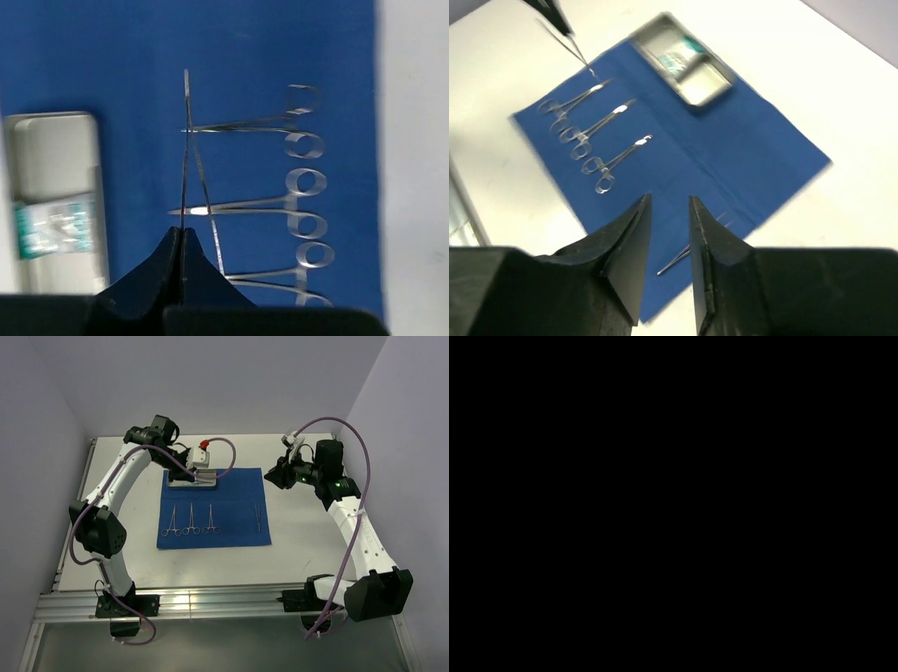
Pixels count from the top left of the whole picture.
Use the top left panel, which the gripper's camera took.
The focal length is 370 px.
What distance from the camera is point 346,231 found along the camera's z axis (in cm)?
34.5

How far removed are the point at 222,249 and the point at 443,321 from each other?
0.22 meters

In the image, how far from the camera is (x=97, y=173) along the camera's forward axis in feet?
1.14

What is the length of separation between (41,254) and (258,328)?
1.167 feet

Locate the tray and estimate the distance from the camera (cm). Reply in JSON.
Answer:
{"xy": [53, 148], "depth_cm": 35.0}

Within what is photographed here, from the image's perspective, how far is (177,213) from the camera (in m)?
0.35

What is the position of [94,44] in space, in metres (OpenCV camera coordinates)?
(-0.122, -0.116, 0.342)

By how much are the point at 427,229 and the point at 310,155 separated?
0.13 meters

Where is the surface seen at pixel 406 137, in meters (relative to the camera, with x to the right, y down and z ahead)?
(0.162, -0.027, 0.340)

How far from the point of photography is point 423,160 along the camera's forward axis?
0.34 m

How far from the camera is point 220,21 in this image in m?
0.34

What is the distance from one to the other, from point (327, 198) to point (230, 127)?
4.34 inches

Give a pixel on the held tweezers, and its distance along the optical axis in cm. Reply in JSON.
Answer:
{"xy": [185, 153], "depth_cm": 34.4}

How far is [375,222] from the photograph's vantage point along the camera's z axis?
13.54 inches

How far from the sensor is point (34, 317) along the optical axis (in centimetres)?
3.1

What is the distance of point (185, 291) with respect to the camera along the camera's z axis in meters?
0.08
